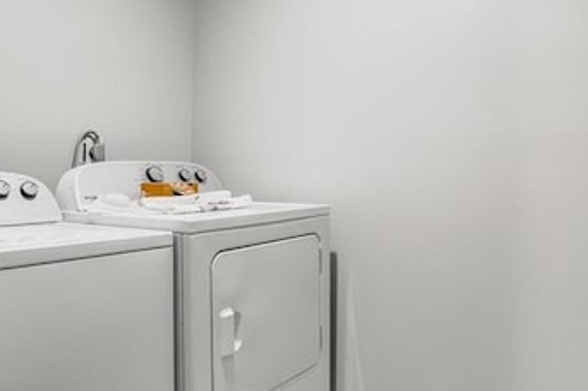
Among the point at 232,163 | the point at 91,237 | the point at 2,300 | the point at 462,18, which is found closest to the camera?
the point at 2,300

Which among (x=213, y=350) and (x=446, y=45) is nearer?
(x=213, y=350)

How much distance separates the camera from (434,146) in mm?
2047

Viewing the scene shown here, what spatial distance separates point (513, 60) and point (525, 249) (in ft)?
2.08

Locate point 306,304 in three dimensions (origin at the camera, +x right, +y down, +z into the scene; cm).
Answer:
(5, 40, 208)

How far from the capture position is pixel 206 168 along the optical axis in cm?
253

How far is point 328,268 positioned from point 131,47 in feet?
4.03

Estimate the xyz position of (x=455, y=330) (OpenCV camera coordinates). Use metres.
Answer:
(0.58, 0.48, 2.02)

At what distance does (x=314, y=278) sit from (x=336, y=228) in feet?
0.86

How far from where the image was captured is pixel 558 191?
1.81 meters

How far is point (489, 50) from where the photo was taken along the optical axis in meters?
1.93

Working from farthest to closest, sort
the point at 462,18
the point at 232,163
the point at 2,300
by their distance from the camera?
the point at 232,163 > the point at 462,18 > the point at 2,300

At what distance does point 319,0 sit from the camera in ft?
7.58

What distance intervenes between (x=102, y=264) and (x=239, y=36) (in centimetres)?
147

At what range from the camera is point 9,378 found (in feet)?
3.93

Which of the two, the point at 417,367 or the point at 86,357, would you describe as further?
the point at 417,367

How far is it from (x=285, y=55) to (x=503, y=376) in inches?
59.2

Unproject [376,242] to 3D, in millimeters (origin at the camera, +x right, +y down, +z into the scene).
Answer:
(321, 182, 2194)

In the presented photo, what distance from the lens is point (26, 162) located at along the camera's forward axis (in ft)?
6.78

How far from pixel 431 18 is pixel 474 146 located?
496 mm

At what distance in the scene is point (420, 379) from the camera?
2097 mm

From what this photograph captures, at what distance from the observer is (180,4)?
265 centimetres
